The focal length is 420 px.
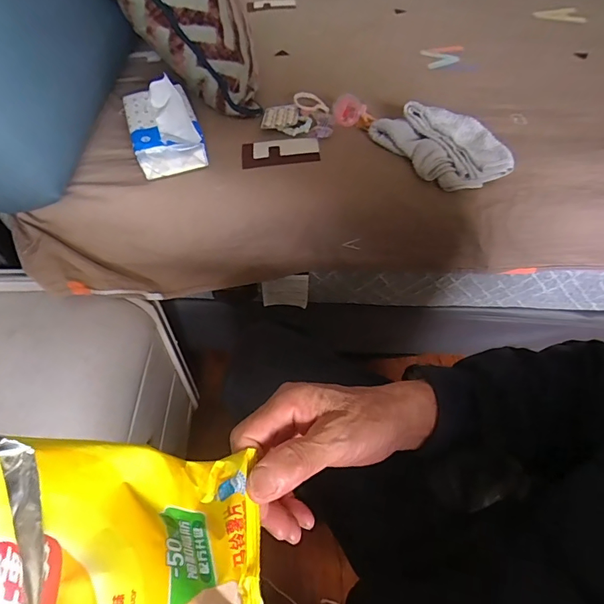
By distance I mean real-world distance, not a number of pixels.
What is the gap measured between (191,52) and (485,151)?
0.441 metres

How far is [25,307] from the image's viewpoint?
1.800 ft

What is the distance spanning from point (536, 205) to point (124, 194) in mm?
579

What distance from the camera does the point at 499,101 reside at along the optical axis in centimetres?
73.2

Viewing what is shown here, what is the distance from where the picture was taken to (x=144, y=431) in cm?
62.0

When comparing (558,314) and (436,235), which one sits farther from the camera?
(558,314)

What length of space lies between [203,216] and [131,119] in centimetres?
16.4

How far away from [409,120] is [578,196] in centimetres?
26.6

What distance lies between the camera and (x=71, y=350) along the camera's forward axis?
0.520 metres

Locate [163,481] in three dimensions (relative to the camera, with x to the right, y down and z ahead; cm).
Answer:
(-7.3, 9.5, 22.2)

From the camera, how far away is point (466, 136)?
2.042 feet

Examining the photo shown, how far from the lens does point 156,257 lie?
1.996 feet

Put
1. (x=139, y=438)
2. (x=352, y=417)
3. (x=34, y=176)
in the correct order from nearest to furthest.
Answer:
(x=352, y=417), (x=34, y=176), (x=139, y=438)

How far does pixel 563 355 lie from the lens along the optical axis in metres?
0.377

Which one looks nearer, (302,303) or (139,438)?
(139,438)

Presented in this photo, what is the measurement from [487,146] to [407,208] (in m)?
0.147

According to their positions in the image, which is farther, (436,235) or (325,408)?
(436,235)

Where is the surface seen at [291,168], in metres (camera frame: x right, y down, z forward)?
(-0.015, -0.193, 0.606)

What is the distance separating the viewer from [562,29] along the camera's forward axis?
36.48 inches

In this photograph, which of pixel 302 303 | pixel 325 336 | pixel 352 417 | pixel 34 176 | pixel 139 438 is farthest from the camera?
pixel 325 336

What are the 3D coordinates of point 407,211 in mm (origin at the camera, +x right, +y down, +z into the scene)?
(151, -129, 602)

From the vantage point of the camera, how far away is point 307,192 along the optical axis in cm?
60.2

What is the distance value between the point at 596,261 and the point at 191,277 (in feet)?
2.052
